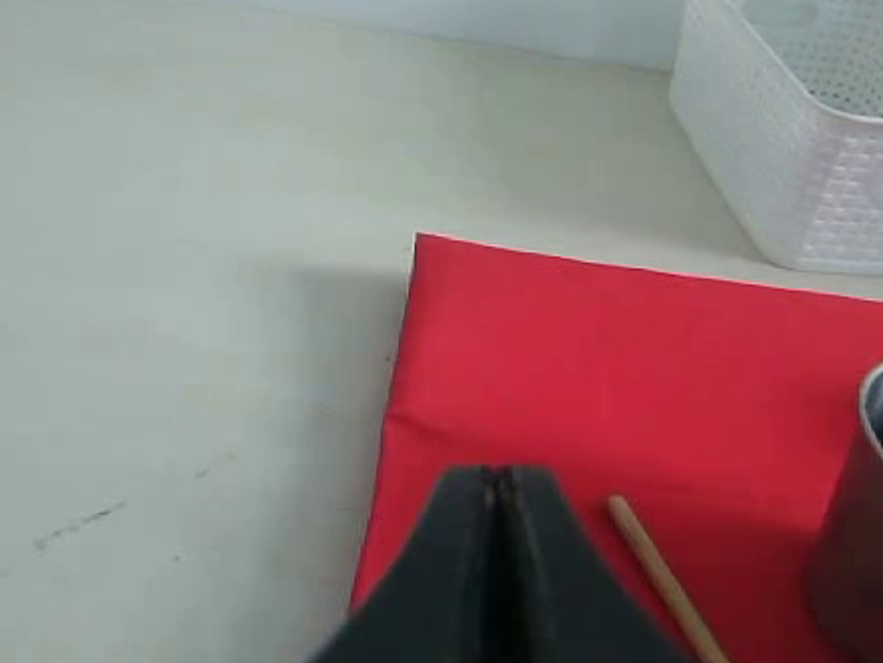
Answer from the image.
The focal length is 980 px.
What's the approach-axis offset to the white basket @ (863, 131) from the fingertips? 13.0 in or so.
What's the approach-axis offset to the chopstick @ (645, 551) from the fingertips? 6.8 in or so.
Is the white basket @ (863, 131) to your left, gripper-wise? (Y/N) N
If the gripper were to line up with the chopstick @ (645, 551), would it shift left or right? Right, judging by the image.
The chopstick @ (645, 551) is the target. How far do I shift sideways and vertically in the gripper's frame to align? Move the gripper 1.9 in right and 5.0 in down.
